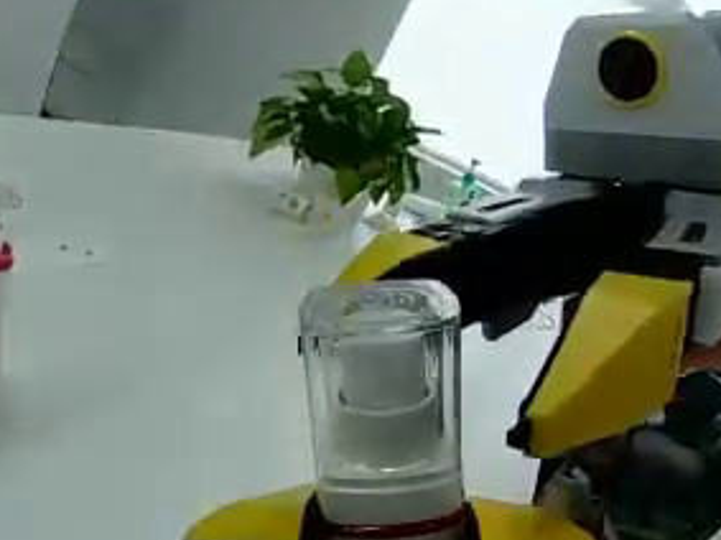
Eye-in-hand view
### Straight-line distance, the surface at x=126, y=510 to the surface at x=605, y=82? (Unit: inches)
14.5

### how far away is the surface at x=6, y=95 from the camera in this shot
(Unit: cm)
222.8

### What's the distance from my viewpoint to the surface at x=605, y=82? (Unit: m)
0.166

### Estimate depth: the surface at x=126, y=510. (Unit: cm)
31.7

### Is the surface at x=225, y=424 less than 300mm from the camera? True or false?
False

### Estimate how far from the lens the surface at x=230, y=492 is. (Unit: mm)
379

